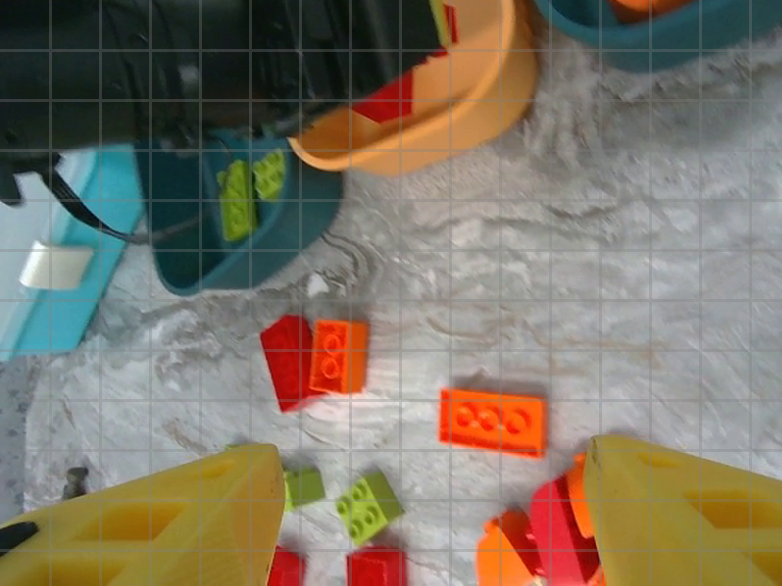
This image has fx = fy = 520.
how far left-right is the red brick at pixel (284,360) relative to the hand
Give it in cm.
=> left 10.3
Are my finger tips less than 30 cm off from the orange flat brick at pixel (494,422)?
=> Yes.
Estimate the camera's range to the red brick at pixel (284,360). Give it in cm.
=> 37.6
